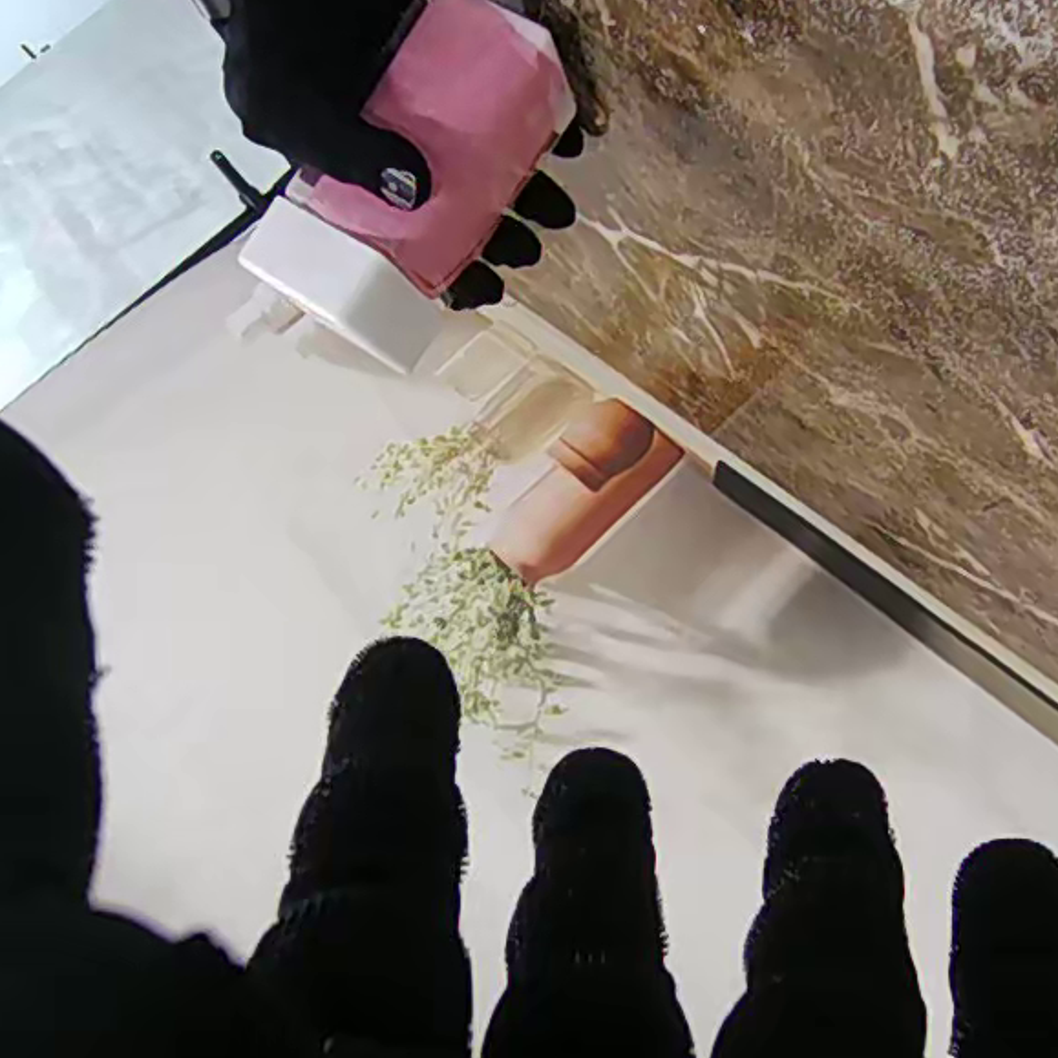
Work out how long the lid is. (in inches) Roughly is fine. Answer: 3 inches
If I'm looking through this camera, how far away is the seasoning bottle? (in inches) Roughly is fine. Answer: 15 inches
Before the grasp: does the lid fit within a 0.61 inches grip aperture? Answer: no
